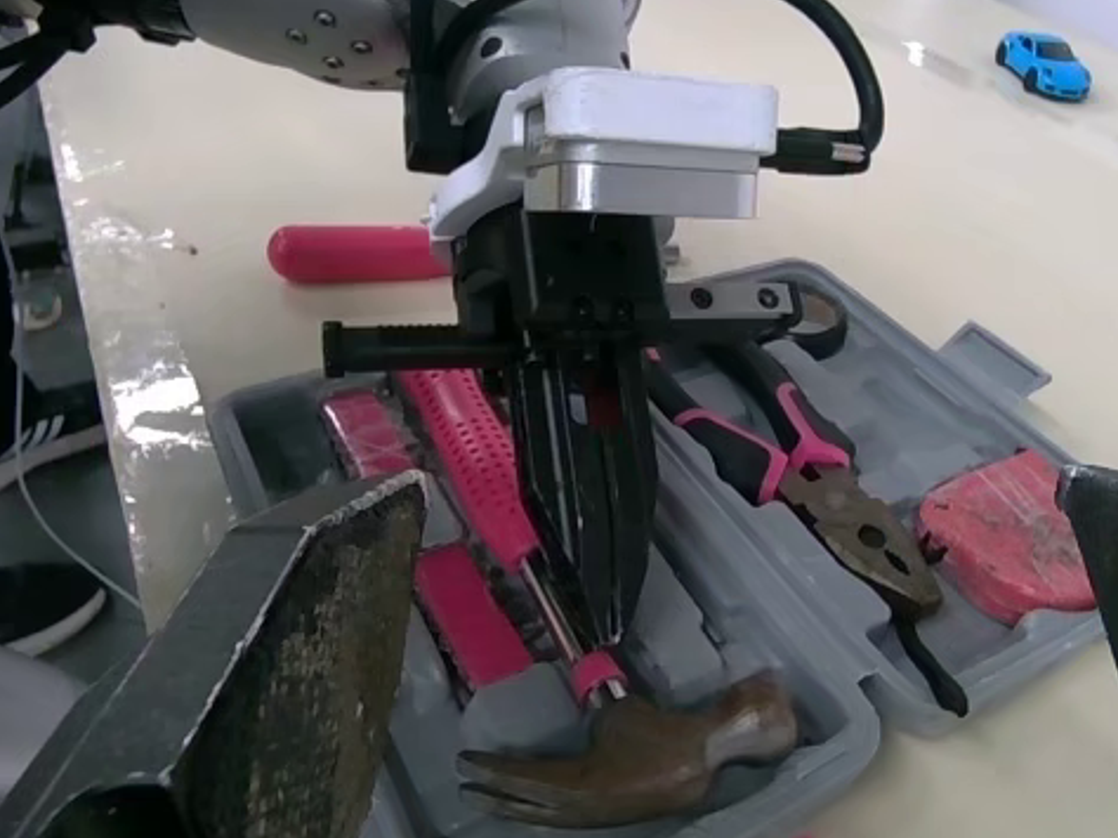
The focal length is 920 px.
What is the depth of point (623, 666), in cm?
23.9
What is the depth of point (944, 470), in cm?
30.8
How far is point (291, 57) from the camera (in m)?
0.258
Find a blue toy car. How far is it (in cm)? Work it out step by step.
Location: (1041, 57)
Edge pixels: (999, 60), (1088, 71)
Apparent size = √((1088 - 999)² + (71 - 60)²) = 90 px
Actual size ≈ 6.8 cm
Depth = focal length · actual size / apparent size = 920 · 6.8 / 90 = 69.5 cm
